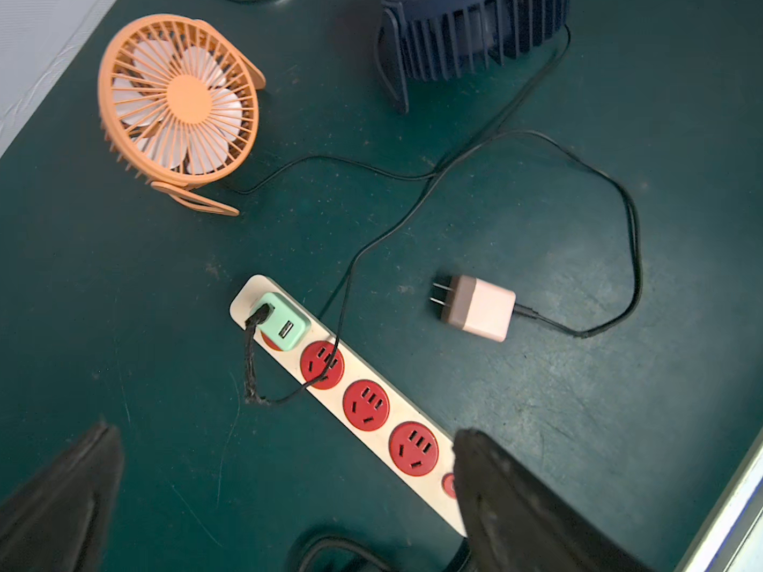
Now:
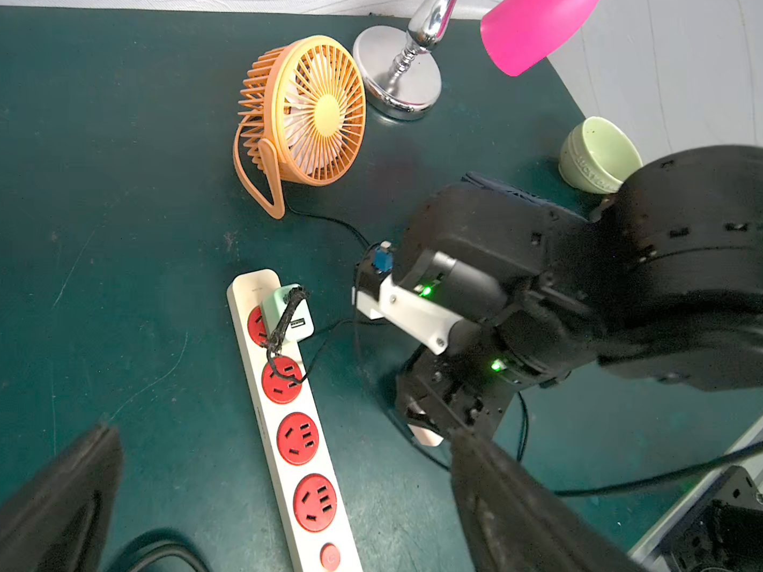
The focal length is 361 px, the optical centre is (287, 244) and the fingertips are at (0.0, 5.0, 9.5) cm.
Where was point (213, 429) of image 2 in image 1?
[298, 434]
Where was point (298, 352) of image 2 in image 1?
[321, 329]
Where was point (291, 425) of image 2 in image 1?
[353, 398]
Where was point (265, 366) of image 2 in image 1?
[300, 364]
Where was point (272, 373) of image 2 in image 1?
[310, 366]
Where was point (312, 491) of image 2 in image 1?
[405, 442]
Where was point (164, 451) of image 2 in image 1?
[272, 473]
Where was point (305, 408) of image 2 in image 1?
[358, 374]
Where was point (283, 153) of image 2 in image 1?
[173, 178]
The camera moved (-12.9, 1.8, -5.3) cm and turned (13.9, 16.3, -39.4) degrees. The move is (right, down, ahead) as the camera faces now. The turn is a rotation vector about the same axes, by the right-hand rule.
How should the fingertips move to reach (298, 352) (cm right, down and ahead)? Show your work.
In image 1: (321, 329)
Lens distortion: small
Without the rotation = (321, 329) rotated by (-13.9, -16.3, 39.4) degrees = (121, 393)
Parallax in x = 121 − 298 = -177 px
Pixels from centre = 121 − 287 = -166 px
Depth = (focal length × move right − pixels from centre × move ahead) / parallax = (361 × (-12.9) − (-166) × (-5.3)) / (-177) = (-4656.9 − 879.8) / (-177) = -5536.7 / (-177) = 31.3 cm
Right of the camera ≈ 1.0 cm
Down from the camera ≈ 8.8 cm
From the fingertips = (right, down, depth) − fingertips = (1.0, 8.8, 31.3) − (0.0, 5.0, 9.5) = (1.0, 3.8, 21.8) cm
If I closed now, would that point be between the fingertips? no
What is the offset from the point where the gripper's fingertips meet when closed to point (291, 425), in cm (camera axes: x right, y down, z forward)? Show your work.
In image 1: (353, 398)
Lens distortion: small
Without the rotation = (353, 398) rotated by (-13.9, -16.3, 39.4) degrees = (92, 488)
Parallax in x = 92 − 291 = -199 px
Pixels from centre = 92 − 287 = -195 px
Depth = (focal length × move right − pixels from centre × move ahead) / parallax = (361 × (-12.9) − (-195) × (-5.3)) / (-199) = (-4656.9 − 1033.5) / (-199) = -5690.4 / (-199) = 28.6 cm
Right of the camera ≈ 0.3 cm
Down from the camera ≈ 13.5 cm
From the fingertips = (right, down, depth) − fingertips = (0.3, 13.5, 28.6) − (0.0, 5.0, 9.5) = (0.3, 8.5, 19.1) cm
If I closed now, would that point be between the fingertips? no
